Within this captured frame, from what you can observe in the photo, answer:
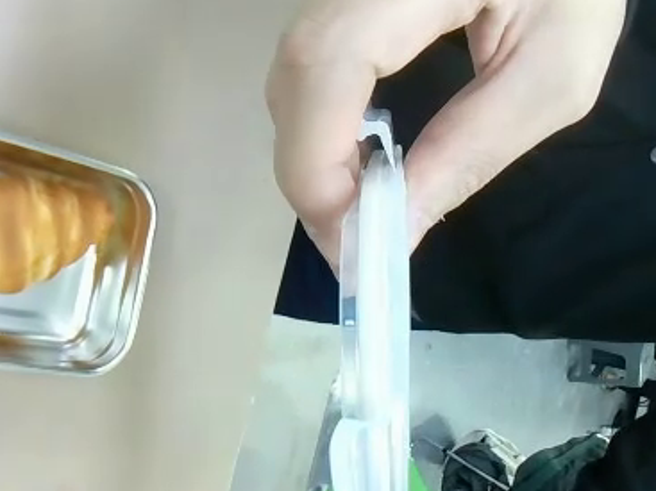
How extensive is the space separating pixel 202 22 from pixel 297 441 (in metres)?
1.57

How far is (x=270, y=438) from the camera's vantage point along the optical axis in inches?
69.51

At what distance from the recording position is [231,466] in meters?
0.53

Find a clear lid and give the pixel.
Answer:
[374, 388]

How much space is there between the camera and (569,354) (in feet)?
10.59

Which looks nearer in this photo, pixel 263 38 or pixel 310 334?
pixel 263 38

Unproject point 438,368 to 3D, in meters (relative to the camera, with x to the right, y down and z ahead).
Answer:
(0.415, 0.459, 2.370)

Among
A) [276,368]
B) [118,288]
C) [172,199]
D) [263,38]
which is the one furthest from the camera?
[276,368]

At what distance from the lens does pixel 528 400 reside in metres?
2.94

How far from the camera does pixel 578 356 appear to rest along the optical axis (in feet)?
10.65

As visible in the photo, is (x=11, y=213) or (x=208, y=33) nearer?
(x=11, y=213)

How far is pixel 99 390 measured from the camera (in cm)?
43.5

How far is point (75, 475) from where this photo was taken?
0.42 m

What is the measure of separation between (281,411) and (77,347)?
1.44 metres

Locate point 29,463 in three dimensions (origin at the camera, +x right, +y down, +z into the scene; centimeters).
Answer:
(-20.7, 14.7, 39.7)

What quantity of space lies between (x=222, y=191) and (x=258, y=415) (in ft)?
4.36

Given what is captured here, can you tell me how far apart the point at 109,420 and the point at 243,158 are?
0.23 meters

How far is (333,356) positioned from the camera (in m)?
1.93
